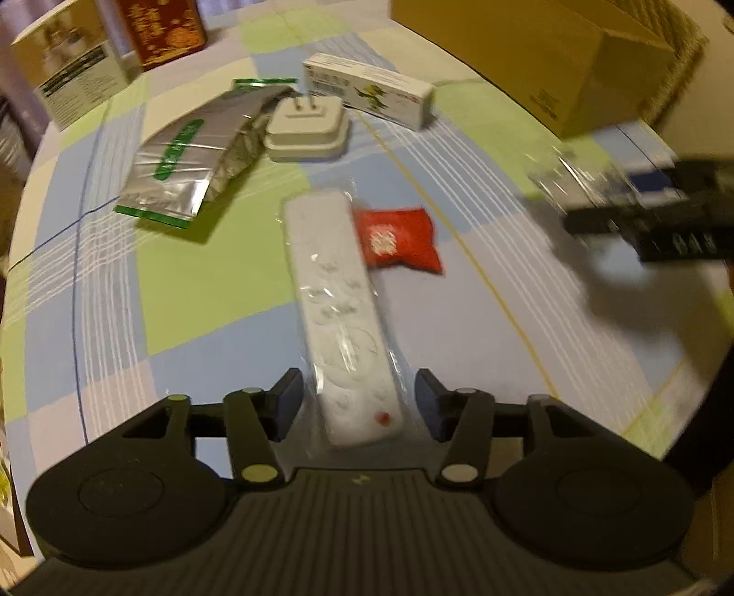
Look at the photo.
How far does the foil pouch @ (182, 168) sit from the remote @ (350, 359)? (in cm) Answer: 17.9 cm
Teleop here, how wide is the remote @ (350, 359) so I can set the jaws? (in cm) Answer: 3.8 cm
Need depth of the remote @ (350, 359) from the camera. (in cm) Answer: 16.3 cm
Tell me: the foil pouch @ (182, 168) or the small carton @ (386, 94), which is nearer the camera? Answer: the foil pouch
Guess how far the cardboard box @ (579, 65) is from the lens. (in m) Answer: 0.196 m
